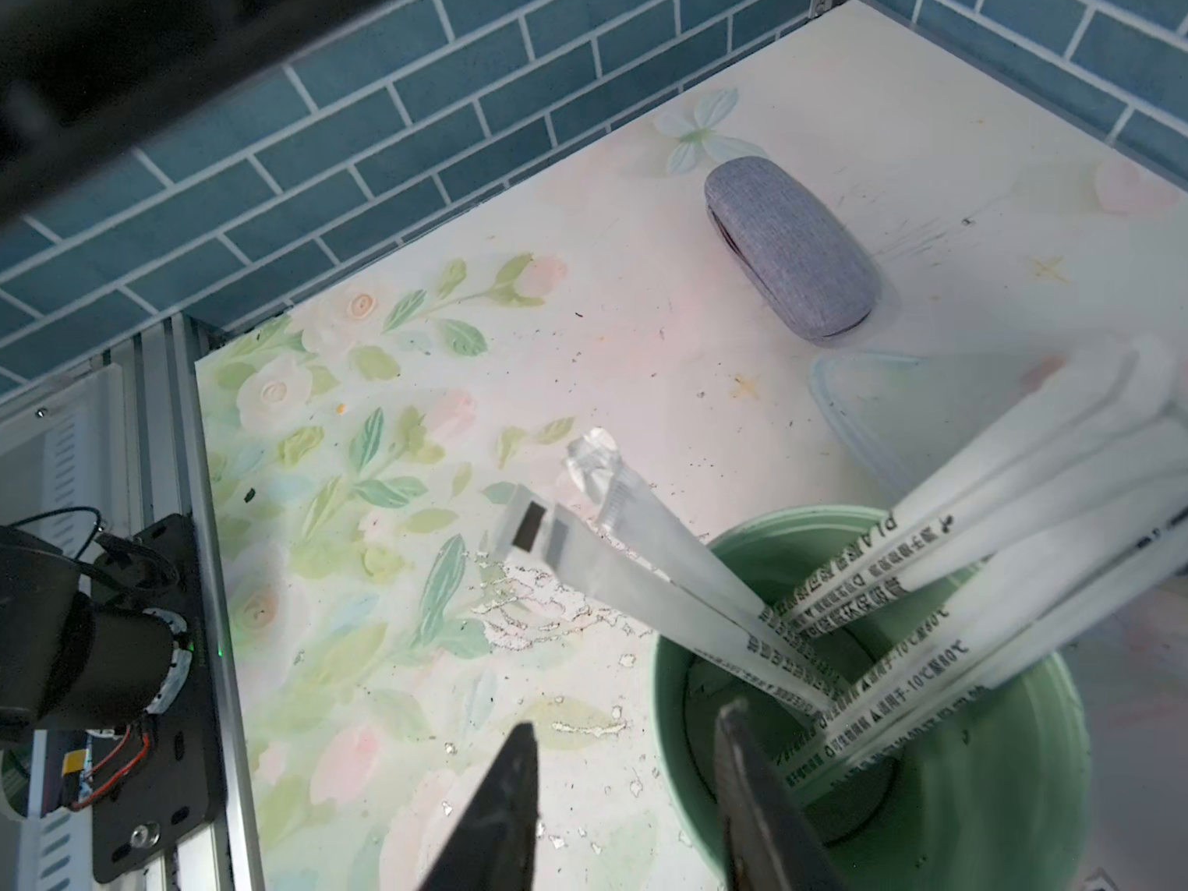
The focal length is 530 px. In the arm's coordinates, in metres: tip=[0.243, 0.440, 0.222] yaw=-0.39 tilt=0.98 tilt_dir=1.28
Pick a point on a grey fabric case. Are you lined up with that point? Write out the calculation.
Grey fabric case: pixel (810, 269)
Where the gripper would land, going straight down: (644, 745)
Error right in the picture: about 0.104 m
Error up in the picture: about 0.259 m
Picture right, in the arm's axes = (cos(yaw), sin(yaw)) = (cos(-0.39), sin(-0.39)) = (0.925, -0.380)
Picture up, in the arm's axes = (-sin(yaw), cos(yaw)) = (0.380, 0.925)
Move = error right * picture right + error up * picture up = 0.104 * (0.925, -0.380) + 0.259 * (0.380, 0.925) = (0.195, 0.200) m
New position = tip + move = (0.243, 0.440) + (0.195, 0.200) = (0.438, 0.640) m
Length of the move = sqrt(0.195^2 + 0.200^2) = 0.279 m
Lined up (within 0.02 m)? 0.279 >= 0.02, so no
